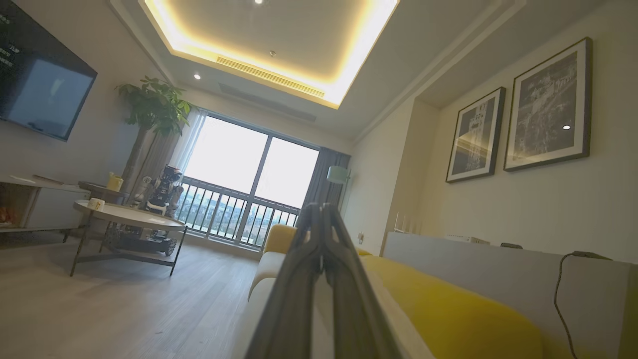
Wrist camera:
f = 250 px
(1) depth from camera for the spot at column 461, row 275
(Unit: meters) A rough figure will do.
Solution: roughly 1.13 m
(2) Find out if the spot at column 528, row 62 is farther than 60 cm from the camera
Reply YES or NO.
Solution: YES
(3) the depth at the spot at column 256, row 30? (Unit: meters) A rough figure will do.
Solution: roughly 2.51 m
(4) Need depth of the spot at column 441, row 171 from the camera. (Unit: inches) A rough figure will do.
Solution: roughly 78 in
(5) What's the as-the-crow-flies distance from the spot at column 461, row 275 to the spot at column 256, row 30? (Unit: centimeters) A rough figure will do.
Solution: roughly 272 cm
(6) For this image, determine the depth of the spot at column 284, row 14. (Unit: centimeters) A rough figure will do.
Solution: roughly 221 cm
